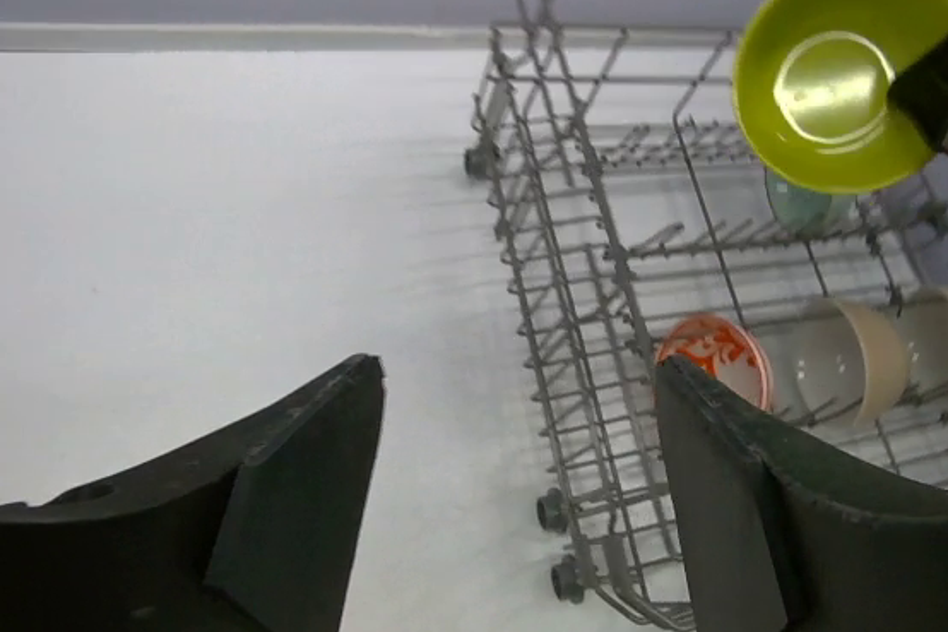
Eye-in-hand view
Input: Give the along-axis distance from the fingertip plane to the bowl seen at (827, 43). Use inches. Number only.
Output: 9.6
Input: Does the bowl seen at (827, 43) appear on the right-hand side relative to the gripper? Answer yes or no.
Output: yes
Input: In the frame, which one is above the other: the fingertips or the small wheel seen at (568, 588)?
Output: the fingertips
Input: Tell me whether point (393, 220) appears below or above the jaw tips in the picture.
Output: above
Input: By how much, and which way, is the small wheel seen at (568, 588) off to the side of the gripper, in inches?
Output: 0.9 right
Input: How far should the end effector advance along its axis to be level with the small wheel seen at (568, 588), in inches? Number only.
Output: 2.5
